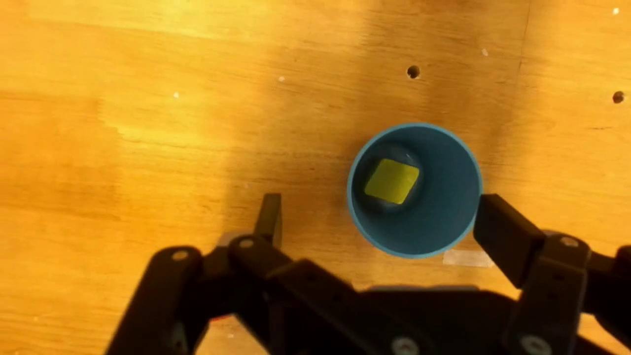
yellow block (x, y): column 392, row 181
camera depth of the point at column 312, row 124: 0.281 m
depth to the point at column 254, row 182: 0.285 m
